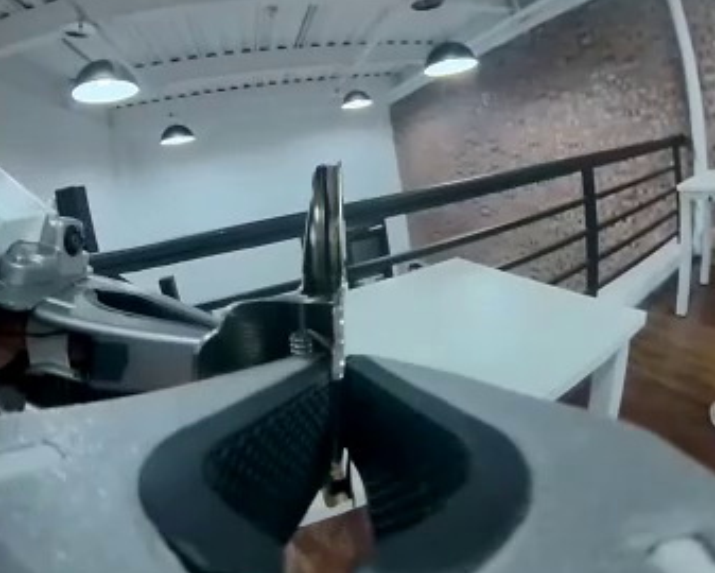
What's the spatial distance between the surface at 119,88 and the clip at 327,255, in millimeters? Approx. 2804 millimeters.
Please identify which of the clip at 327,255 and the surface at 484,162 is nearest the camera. The clip at 327,255.
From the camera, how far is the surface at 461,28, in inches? Approx. 147.0 inches.
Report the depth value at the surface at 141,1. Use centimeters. Approx. 161.0 centimeters.
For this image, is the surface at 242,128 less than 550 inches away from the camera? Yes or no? Yes.
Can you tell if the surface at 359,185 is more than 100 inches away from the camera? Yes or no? Yes.
